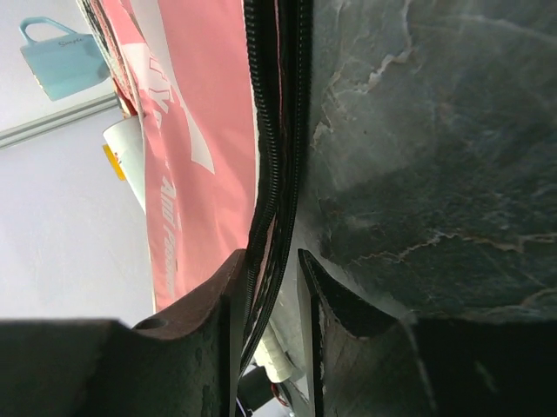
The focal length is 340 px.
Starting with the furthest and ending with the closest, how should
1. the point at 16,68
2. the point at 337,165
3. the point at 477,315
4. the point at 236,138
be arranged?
the point at 16,68 → the point at 236,138 → the point at 337,165 → the point at 477,315

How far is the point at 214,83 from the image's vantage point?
13.3 cm

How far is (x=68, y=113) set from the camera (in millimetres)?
905

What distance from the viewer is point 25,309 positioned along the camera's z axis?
0.83 m

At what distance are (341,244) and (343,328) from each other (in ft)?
0.18

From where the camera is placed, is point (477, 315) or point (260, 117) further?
point (260, 117)

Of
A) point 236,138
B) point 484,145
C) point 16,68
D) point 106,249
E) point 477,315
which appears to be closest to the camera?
point 484,145

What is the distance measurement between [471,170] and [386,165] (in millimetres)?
22

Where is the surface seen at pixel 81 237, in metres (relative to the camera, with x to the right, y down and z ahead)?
(-0.514, 0.075, 0.887)

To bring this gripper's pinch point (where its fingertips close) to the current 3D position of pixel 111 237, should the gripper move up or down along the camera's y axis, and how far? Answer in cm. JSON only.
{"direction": "down", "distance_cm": 5.5}

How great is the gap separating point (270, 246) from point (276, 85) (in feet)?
0.23

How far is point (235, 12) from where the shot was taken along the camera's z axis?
10.3 cm

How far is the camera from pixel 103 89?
2.986 feet

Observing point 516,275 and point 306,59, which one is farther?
point 306,59

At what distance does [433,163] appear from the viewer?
0.220 feet

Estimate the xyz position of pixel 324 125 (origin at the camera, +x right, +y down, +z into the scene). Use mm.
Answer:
(13, -24, 95)

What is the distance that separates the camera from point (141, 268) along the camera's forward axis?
91.5cm

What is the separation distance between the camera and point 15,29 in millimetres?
614

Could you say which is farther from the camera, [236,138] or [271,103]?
[236,138]

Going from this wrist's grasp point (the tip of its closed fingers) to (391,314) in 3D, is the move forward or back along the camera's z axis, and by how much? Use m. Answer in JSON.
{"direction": "back", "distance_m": 0.036}

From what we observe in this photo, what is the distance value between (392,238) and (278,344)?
315 mm

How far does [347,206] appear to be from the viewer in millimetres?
105

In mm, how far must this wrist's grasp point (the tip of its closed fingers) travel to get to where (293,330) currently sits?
151

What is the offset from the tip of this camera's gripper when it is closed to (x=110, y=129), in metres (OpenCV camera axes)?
(-0.221, -0.127, 0.303)

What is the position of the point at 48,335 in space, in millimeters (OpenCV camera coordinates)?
(-23, 13, 33)
